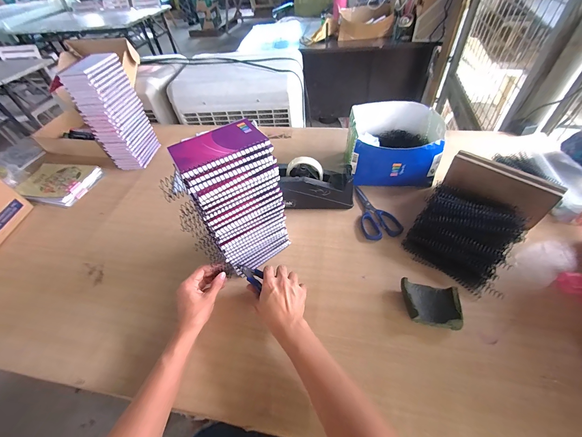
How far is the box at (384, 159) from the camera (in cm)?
67.0
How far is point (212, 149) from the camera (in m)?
0.365
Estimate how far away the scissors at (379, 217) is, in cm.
60.5
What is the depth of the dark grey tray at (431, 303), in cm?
44.0
